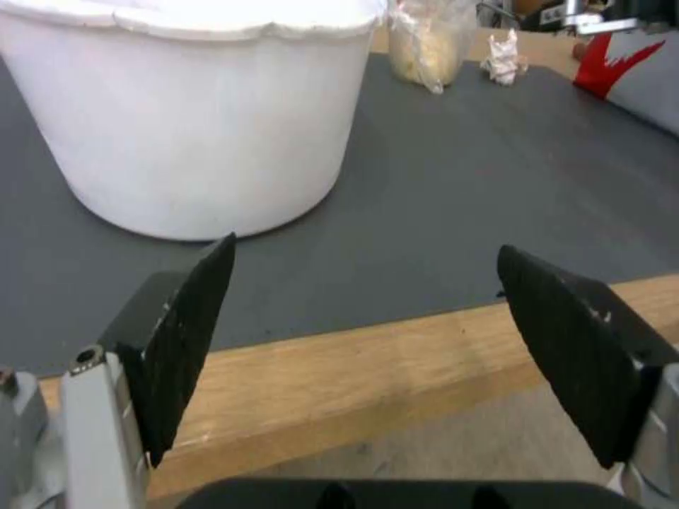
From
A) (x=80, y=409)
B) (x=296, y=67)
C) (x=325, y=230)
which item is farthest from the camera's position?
(x=325, y=230)

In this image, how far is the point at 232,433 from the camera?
133mm

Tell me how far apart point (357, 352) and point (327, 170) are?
95 mm

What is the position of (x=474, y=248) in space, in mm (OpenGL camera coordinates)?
(92, 4, -230)

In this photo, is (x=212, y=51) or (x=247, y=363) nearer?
(x=212, y=51)

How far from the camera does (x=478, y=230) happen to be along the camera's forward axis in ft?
0.80

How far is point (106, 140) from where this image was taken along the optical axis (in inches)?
6.03

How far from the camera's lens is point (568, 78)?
1.880 ft

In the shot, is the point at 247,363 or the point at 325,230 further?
the point at 325,230

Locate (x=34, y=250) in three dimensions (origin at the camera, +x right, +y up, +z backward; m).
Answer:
(-0.159, 0.002, -0.178)

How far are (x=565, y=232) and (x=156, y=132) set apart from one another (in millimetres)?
275

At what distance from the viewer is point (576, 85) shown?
0.55m

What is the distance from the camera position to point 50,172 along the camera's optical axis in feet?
0.71

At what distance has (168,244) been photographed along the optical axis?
0.630 feet

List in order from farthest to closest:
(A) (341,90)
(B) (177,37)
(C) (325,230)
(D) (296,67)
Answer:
(C) (325,230) → (A) (341,90) → (D) (296,67) → (B) (177,37)

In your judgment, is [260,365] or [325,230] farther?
[325,230]

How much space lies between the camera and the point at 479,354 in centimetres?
17.3

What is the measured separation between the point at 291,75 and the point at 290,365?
98 mm

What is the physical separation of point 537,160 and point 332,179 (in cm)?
22.5

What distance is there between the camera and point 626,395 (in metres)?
0.08

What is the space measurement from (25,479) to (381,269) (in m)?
0.17

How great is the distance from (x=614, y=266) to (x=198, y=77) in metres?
0.27

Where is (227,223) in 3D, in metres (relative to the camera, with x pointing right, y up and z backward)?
(-0.061, 0.014, -0.191)
